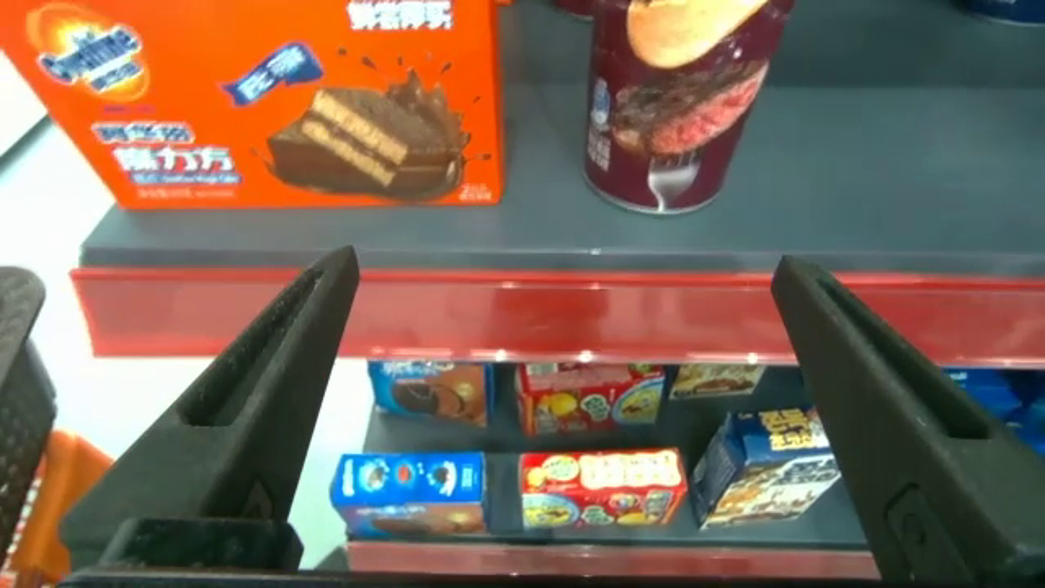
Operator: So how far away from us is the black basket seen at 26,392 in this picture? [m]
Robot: ~0.284 m
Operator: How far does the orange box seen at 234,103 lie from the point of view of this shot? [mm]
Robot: ~200 mm
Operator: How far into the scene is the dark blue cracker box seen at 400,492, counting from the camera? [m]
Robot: ~0.461 m
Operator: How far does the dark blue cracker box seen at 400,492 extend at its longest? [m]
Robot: ~0.132 m
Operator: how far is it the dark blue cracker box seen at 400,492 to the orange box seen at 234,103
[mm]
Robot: ~355 mm
